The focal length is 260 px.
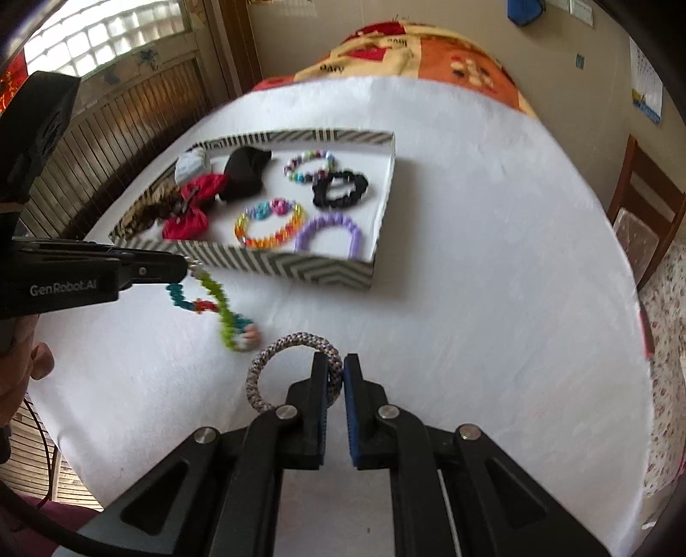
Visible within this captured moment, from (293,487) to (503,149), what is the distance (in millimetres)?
501

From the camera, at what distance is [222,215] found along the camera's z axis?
278mm

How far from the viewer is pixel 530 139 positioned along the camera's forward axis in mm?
304

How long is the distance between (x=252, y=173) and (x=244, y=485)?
0.311 metres

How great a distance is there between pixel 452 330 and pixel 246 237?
8.00 inches

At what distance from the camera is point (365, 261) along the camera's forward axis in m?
0.176

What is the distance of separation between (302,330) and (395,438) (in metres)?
0.135

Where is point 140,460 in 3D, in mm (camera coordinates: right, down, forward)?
(-156, 138, 140)

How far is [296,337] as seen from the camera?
13.7 cm

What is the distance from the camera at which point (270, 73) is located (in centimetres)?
66.4

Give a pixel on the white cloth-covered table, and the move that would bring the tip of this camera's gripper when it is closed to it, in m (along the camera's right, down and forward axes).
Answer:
(472,214), offset (0.153, -0.123, 0.119)

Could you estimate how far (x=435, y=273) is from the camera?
21.1 cm

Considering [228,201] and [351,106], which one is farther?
[351,106]

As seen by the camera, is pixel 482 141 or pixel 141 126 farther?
pixel 141 126

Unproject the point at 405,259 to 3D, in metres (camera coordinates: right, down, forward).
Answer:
(0.064, -0.029, 0.221)

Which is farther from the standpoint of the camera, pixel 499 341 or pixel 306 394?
pixel 499 341

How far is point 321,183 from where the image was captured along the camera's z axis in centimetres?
27.7

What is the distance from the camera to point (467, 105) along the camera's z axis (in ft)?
1.078
